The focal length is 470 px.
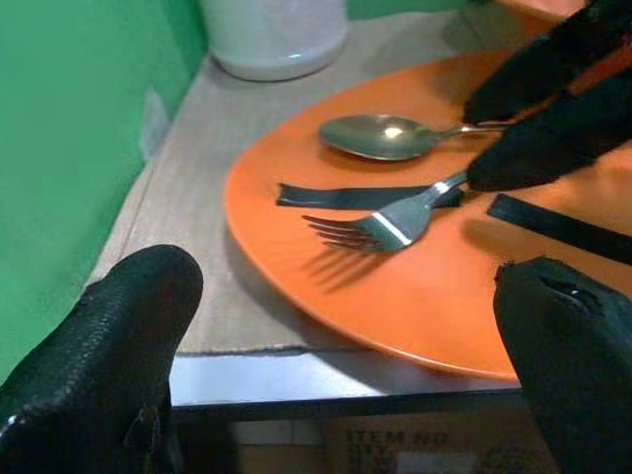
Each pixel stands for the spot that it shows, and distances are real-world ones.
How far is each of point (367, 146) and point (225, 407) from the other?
0.494 feet

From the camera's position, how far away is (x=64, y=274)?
8.40 inches

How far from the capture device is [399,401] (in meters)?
0.177

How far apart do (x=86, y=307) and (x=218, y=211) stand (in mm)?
182

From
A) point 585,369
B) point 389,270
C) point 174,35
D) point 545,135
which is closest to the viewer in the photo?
point 585,369

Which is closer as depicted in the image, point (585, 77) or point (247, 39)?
point (585, 77)

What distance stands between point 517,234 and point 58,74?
8.79 inches

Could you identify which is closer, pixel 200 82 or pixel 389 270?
pixel 389 270

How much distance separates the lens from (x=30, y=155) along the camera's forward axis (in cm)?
19.5

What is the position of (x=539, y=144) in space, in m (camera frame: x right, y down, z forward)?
(0.086, -0.036, 0.181)

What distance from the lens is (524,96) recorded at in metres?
0.234

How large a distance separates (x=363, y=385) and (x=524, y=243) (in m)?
0.097

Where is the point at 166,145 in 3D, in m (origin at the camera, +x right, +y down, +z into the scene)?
(-0.094, -0.058, 0.294)

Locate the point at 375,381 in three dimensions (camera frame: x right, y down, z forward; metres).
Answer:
(0.023, 0.055, 0.180)

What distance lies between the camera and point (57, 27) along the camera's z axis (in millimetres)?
212

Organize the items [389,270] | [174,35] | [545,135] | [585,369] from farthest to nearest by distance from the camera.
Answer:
[174,35] > [389,270] > [545,135] > [585,369]

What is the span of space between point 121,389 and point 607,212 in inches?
8.81

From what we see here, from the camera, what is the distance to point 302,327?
19.8 cm

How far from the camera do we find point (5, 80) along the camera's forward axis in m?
0.183

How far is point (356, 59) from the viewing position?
362 mm

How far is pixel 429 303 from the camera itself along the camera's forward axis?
0.192m

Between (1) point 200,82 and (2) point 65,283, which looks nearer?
(2) point 65,283

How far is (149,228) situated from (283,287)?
0.093 meters
